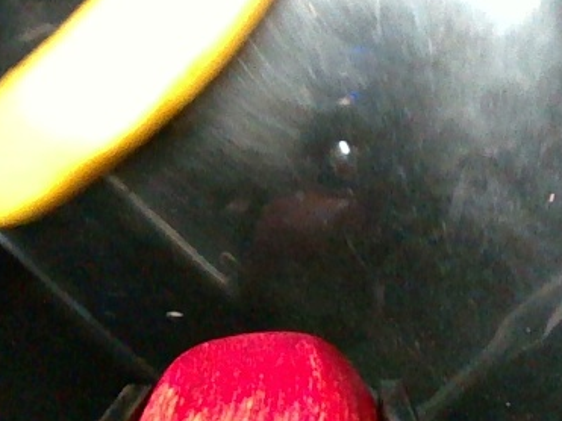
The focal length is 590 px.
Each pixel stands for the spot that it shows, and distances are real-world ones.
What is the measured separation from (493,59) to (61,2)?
14.1 centimetres

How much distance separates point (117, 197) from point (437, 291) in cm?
11.7

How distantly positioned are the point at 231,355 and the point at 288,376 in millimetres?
16

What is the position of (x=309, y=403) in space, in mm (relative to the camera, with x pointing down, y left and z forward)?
(39, -6, 121)

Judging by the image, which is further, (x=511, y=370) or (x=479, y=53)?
(x=511, y=370)

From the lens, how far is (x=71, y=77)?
16.0cm

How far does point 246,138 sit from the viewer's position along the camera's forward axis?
0.647 feet

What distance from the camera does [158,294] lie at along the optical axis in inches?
8.69

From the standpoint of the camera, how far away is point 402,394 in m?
0.147

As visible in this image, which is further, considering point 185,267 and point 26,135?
point 185,267

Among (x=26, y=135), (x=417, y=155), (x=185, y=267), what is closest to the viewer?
(x=26, y=135)

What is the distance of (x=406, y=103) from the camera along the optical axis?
18.5 centimetres

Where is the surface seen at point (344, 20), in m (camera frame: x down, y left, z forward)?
(-0.059, -0.020, 0.179)

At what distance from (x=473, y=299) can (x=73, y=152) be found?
0.138 meters

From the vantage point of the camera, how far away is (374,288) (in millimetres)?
206

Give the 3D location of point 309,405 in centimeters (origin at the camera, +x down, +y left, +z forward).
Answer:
(4.0, -0.6, 12.1)

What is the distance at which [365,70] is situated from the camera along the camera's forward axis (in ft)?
0.602

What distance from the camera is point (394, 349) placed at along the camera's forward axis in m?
0.213

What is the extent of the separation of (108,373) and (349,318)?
3.56 inches

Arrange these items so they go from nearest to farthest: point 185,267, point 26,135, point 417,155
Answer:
point 26,135 < point 417,155 < point 185,267

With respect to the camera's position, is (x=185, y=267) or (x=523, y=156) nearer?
(x=523, y=156)

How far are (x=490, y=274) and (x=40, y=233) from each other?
0.535 ft

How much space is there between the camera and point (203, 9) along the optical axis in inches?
5.95
